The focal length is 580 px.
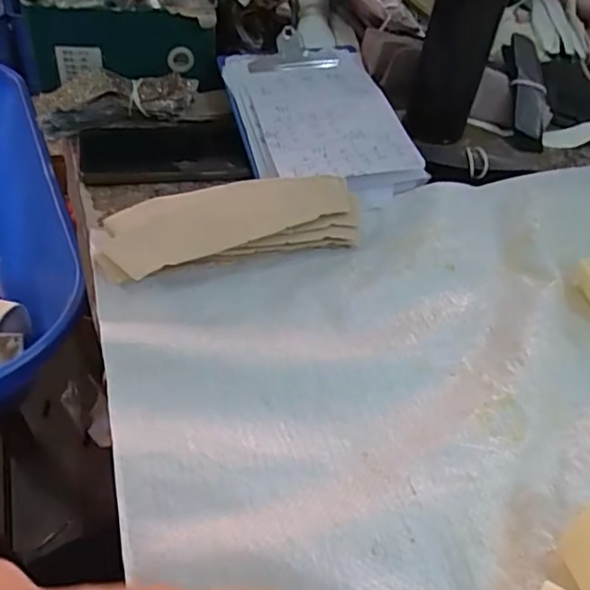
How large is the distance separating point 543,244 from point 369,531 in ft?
0.987

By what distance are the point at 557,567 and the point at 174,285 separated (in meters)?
0.289

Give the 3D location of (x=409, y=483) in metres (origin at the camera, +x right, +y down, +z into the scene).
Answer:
(0.062, 0.102, 0.314)

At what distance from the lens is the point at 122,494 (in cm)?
29.5

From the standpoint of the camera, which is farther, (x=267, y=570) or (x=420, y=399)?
(x=420, y=399)

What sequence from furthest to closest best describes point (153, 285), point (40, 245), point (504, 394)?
1. point (40, 245)
2. point (153, 285)
3. point (504, 394)

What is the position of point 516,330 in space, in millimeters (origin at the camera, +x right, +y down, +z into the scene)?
(157, 25, 410)

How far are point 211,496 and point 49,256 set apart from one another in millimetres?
634

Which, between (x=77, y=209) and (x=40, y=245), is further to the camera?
(x=40, y=245)

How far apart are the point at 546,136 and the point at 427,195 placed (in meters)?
0.225

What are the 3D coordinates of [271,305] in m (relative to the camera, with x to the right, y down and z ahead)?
(-0.016, 0.008, 0.410)

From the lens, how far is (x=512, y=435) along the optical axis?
0.341 meters

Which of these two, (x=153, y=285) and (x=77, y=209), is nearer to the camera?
(x=153, y=285)

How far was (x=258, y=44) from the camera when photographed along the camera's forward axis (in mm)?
594

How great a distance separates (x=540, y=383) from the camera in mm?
373

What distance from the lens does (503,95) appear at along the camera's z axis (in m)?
0.651

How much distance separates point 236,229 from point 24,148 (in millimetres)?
517

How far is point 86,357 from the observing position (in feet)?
3.584

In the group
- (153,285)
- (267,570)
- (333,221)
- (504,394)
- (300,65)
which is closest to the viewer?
(267,570)

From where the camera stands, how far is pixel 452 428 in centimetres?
34.2

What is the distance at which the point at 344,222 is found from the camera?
45.4cm

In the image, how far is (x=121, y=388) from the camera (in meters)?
0.335

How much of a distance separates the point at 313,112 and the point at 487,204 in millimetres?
183
